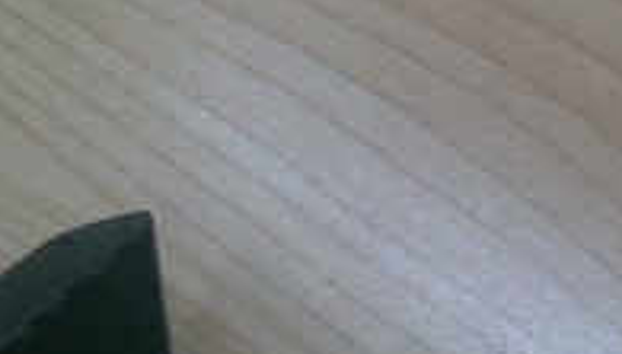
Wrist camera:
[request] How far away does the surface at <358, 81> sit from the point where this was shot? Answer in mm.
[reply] 118 mm.
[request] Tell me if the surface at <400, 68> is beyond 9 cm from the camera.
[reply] Yes.
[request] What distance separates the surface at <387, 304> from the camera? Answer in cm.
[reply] 9.9 cm.
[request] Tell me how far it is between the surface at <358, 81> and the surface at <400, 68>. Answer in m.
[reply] 0.007 m.
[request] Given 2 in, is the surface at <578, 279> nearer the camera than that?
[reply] No.
